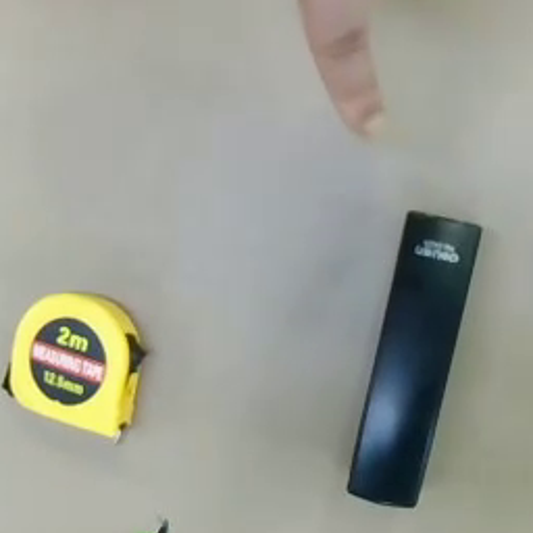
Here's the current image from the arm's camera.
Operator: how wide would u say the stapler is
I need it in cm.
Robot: 2.8 centimetres.
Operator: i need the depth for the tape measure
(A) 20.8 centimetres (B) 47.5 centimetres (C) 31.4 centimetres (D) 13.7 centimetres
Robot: C
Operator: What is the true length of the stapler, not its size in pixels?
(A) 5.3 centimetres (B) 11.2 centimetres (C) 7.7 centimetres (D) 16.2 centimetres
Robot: B
